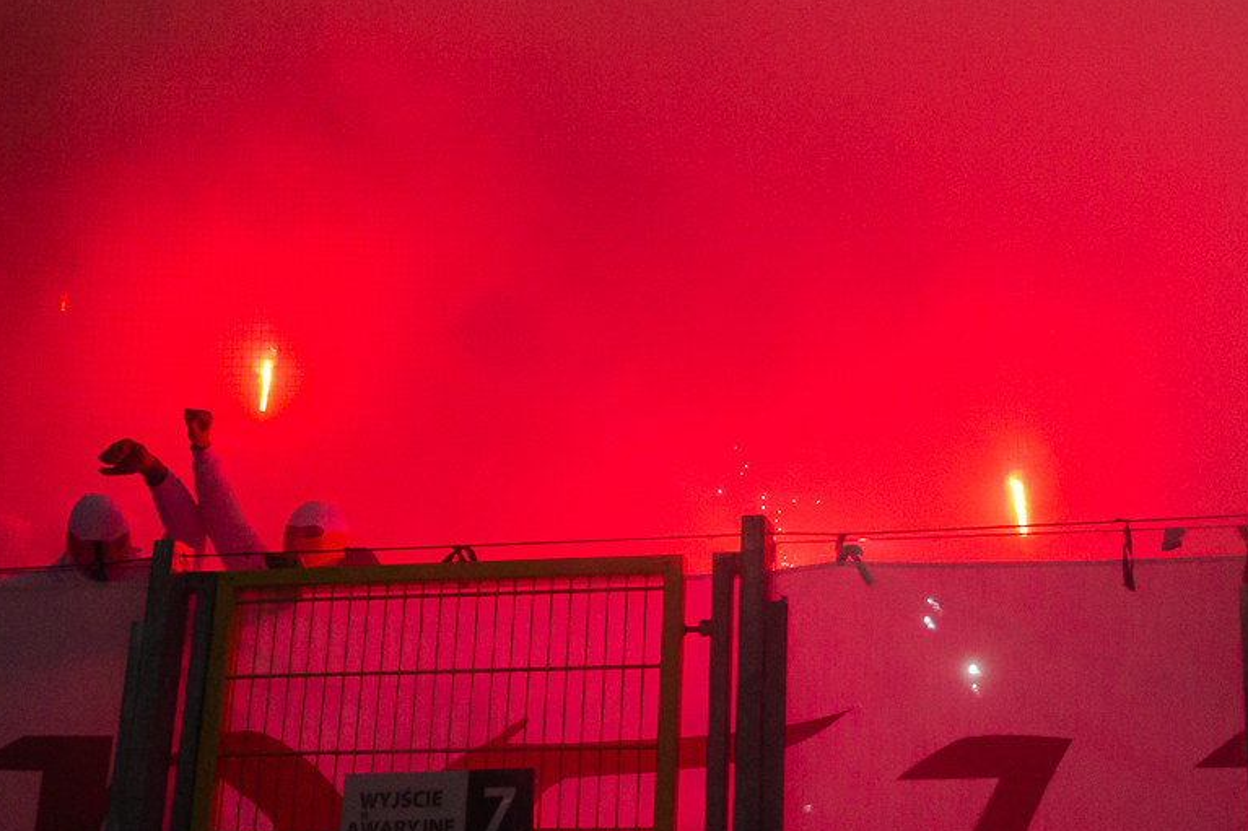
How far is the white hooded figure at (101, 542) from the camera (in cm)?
377.7
